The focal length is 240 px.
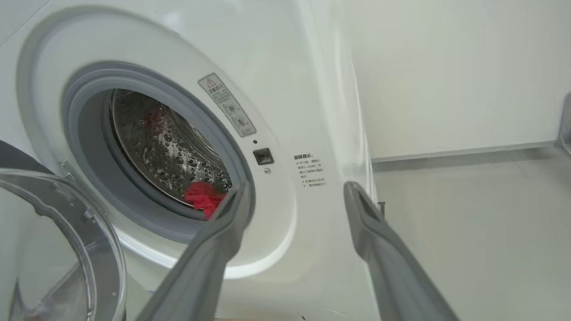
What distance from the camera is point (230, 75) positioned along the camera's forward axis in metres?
0.230

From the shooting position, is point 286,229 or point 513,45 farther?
point 513,45

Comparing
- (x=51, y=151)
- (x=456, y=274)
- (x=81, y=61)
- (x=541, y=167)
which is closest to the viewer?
(x=81, y=61)

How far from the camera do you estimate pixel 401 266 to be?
0.065 m

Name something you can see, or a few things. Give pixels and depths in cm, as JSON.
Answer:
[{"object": "steel drum", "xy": [166, 141], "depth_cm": 61.5}]

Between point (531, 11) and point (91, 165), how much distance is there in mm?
987

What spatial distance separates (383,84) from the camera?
2.365 feet

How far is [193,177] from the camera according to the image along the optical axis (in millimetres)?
596

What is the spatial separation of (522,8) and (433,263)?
2.113 feet

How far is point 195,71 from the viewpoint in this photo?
253 millimetres

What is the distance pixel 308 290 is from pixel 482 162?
771mm

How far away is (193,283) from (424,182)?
890mm

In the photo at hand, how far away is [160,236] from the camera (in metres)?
0.469

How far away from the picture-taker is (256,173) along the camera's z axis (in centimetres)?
31.0

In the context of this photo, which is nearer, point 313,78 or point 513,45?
point 313,78

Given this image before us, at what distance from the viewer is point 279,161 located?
0.287m

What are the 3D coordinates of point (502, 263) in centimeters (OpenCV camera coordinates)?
(48.6, 23.0, 50.9)

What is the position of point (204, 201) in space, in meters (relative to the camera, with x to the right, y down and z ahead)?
(-0.159, 0.081, 0.472)
